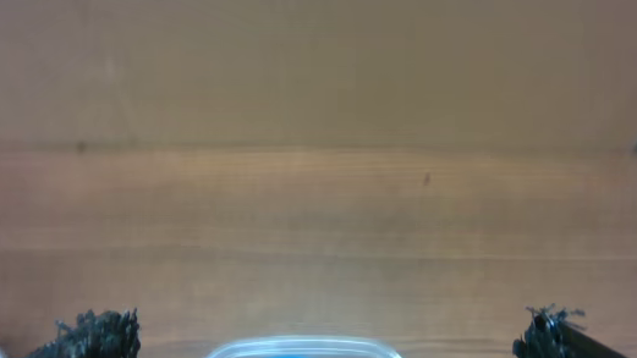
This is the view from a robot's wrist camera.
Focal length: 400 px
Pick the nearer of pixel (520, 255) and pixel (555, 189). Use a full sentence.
Comparing pixel (520, 255) with pixel (555, 189), the nearer to the camera is pixel (520, 255).

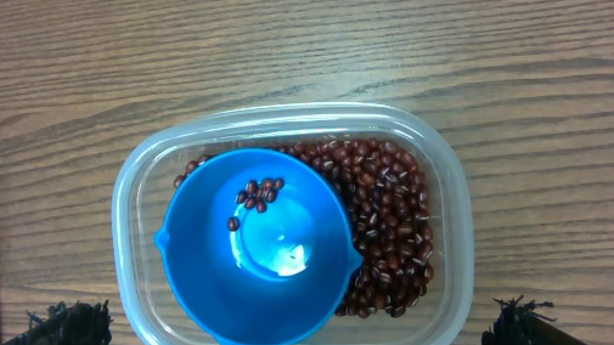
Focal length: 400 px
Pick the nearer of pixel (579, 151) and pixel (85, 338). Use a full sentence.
Comparing pixel (579, 151) with pixel (85, 338), the nearer to the camera is pixel (85, 338).

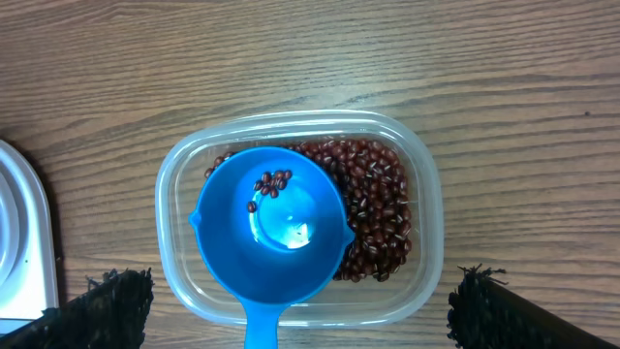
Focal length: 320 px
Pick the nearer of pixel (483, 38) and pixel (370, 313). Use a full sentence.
Comparing pixel (483, 38) with pixel (370, 313), the nearer to the camera is pixel (370, 313).

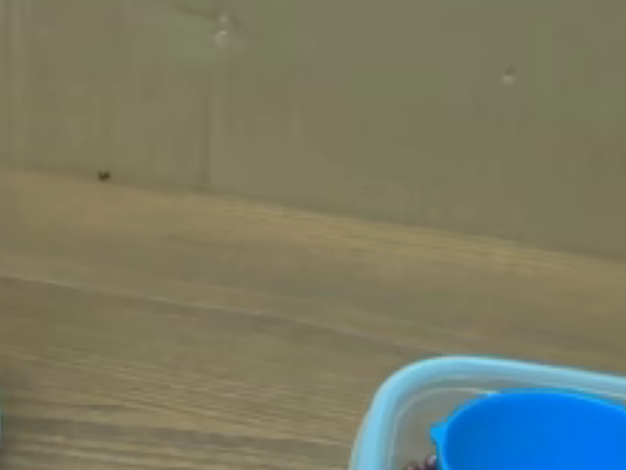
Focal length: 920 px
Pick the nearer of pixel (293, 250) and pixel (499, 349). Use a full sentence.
Comparing pixel (293, 250) with pixel (499, 349), the nearer to the camera is pixel (499, 349).

